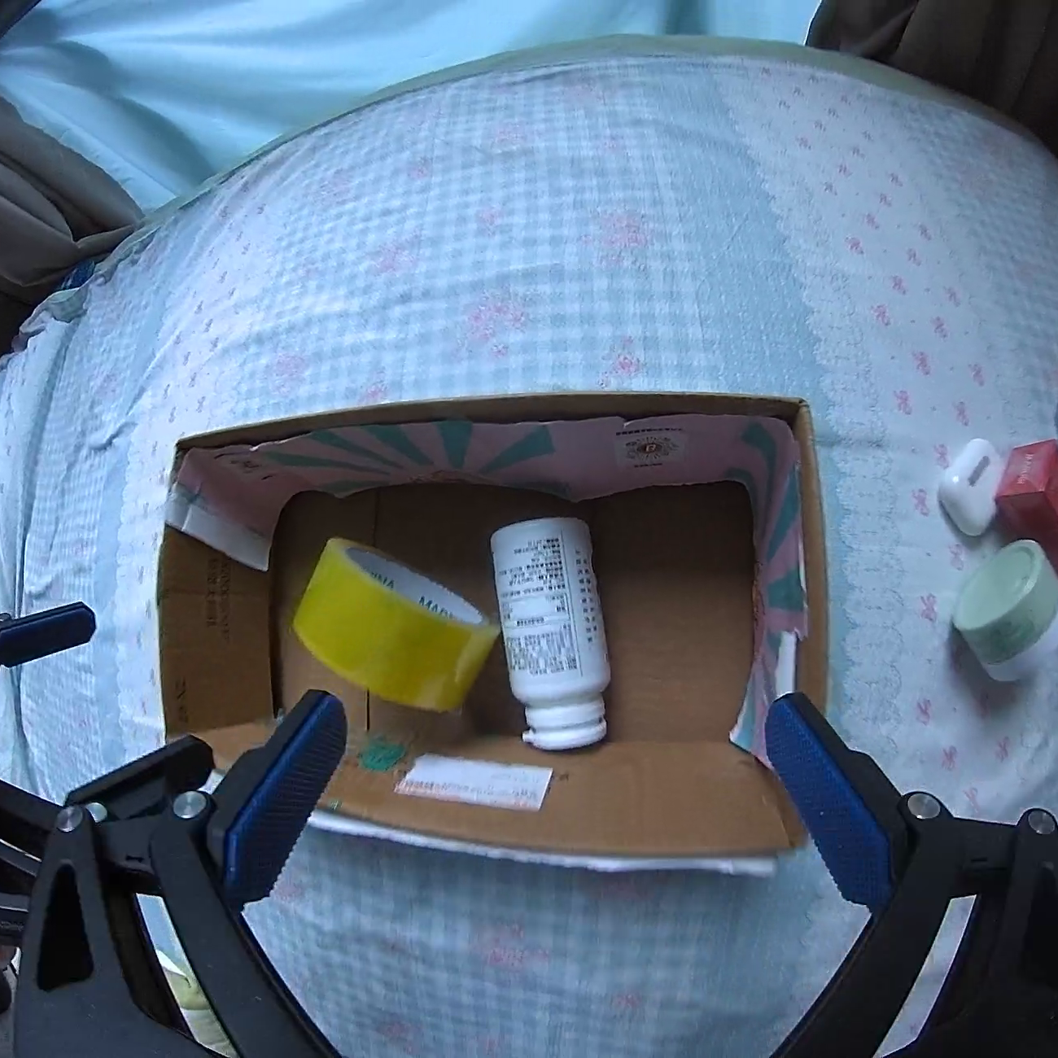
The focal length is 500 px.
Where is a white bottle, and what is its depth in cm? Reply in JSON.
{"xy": [553, 630], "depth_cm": 22.1}
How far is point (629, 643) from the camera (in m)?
0.252
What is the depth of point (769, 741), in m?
0.109
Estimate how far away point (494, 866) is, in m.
0.256
